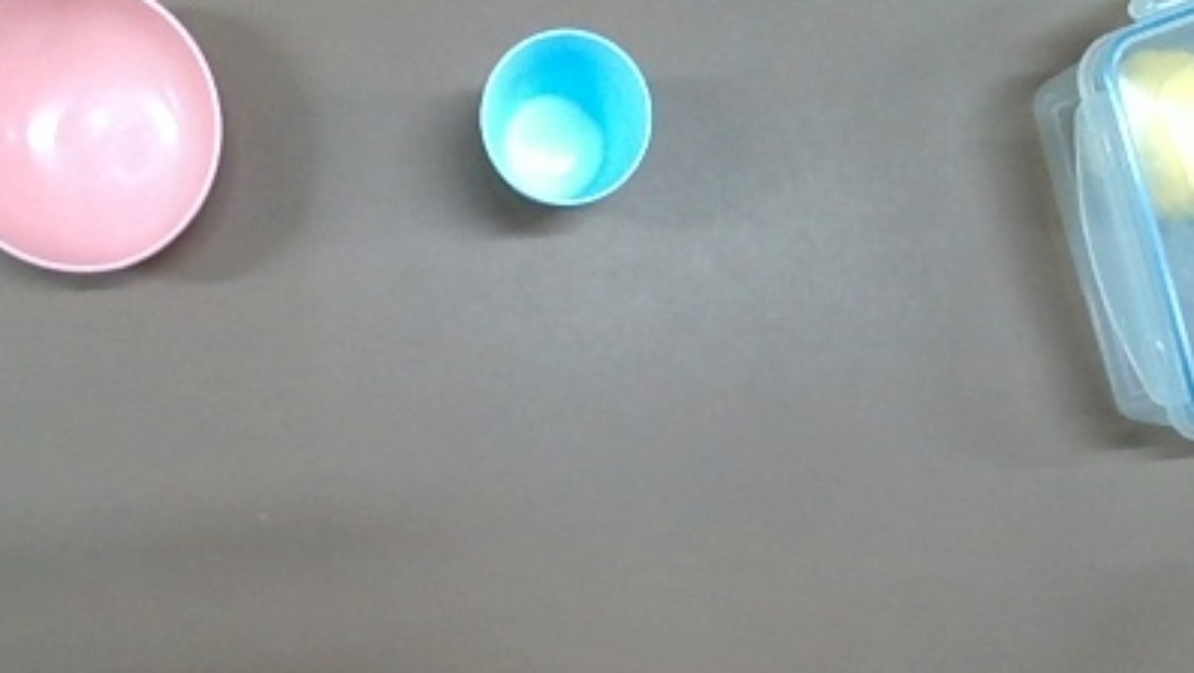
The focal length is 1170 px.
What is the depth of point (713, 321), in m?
0.613
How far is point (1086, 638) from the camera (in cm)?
64.5
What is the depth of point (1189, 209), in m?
0.571
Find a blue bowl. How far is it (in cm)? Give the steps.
Pixel: (562, 104)
Endpoints: (565, 28), (565, 203)
Size in pixels = 203 - 28 = 175 px
Real size ~ 8.4 cm
Depth = focal length * real size / size in pixels = 1170 * 8.4 / 175 = 56.2 cm
